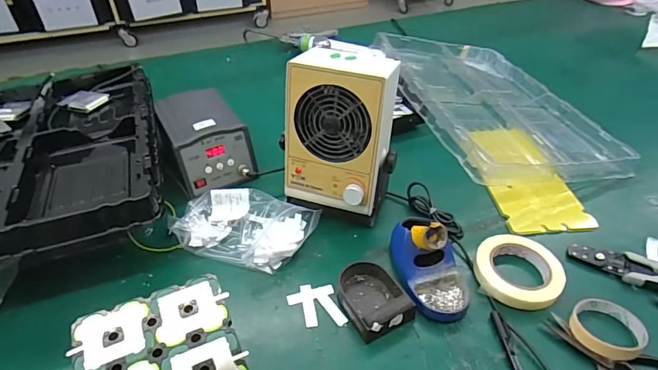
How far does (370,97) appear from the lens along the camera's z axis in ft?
1.861

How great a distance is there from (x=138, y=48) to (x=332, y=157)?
8.014 feet

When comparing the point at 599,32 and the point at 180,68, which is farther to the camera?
the point at 599,32

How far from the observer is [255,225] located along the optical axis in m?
0.649

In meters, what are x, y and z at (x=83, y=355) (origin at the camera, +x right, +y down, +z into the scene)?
(-0.219, 0.152, 0.390)

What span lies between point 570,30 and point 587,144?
0.605 metres

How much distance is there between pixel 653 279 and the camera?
598mm

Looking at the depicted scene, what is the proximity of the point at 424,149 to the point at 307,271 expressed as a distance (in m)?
0.369

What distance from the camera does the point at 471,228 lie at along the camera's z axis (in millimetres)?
688

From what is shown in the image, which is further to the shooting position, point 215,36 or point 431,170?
point 215,36

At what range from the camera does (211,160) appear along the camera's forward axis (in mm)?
740

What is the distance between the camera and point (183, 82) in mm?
1001

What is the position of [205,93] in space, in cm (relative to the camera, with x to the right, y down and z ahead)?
(-23.2, -17.2, 82.1)

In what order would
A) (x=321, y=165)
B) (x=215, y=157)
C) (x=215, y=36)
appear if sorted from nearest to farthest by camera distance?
(x=321, y=165) → (x=215, y=157) → (x=215, y=36)

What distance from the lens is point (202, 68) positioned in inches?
41.47

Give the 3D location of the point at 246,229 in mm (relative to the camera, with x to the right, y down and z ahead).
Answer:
(-121, 65, 645)

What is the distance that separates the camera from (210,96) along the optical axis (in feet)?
2.669

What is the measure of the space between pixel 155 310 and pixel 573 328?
0.493m

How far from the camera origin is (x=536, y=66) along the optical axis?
48.57 inches

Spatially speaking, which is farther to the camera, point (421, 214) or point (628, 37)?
point (628, 37)

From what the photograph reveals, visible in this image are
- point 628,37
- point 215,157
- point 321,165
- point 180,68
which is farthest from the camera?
point 628,37

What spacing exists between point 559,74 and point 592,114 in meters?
0.152

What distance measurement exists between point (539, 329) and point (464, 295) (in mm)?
98
